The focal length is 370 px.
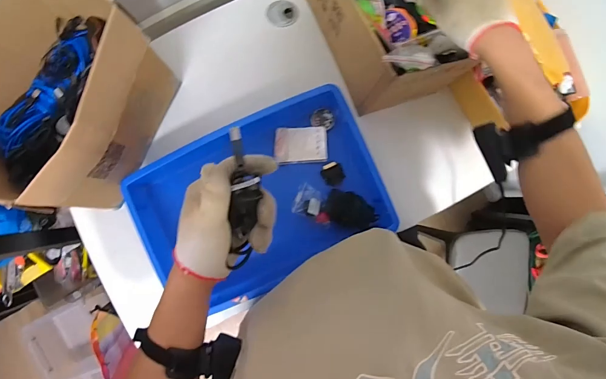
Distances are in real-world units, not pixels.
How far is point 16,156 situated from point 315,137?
1.766 feet

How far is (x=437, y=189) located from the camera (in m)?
0.72

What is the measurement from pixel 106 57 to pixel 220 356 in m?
0.38

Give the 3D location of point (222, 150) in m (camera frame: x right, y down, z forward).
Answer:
(-0.149, -0.074, 0.679)

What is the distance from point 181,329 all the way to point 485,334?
0.949 feet

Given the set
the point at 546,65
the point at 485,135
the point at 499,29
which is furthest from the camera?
the point at 546,65

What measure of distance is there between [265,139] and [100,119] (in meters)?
0.32

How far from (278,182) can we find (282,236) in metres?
0.10

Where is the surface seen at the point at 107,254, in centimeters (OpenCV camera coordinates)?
(-40.1, 13.0, 68.2)

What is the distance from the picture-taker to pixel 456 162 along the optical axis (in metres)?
0.74

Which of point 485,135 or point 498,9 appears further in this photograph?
point 485,135

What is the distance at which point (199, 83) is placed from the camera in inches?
28.22

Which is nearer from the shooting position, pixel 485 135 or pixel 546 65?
pixel 485 135

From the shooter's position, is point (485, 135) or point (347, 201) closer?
point (485, 135)

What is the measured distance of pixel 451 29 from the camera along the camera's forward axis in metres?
0.36

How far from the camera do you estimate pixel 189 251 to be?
1.121 ft

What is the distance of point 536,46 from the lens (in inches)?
20.35

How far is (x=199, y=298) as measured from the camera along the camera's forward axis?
0.36 meters

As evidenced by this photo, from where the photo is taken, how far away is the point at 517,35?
314 millimetres

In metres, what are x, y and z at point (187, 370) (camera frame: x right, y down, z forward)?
(-0.126, 0.198, 0.361)

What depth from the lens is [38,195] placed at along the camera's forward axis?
1.246 feet

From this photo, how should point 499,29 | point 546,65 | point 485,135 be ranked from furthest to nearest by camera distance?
point 546,65
point 485,135
point 499,29

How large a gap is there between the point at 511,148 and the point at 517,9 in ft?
1.14
